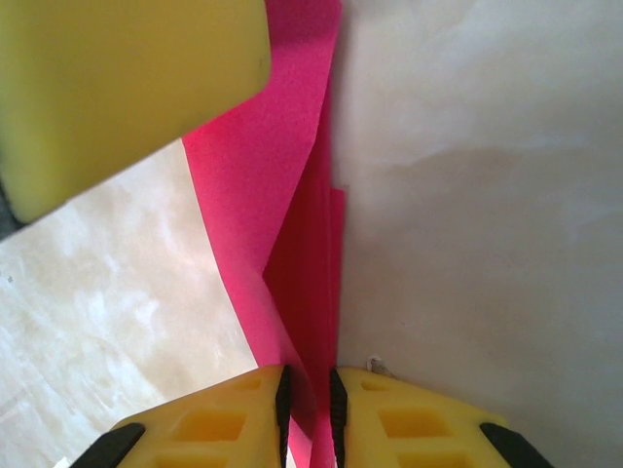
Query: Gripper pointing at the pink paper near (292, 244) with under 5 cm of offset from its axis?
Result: Yes
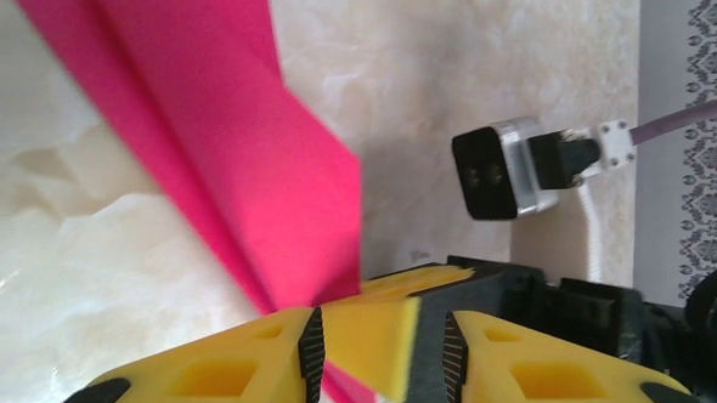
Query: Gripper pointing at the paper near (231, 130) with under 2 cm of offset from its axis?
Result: No
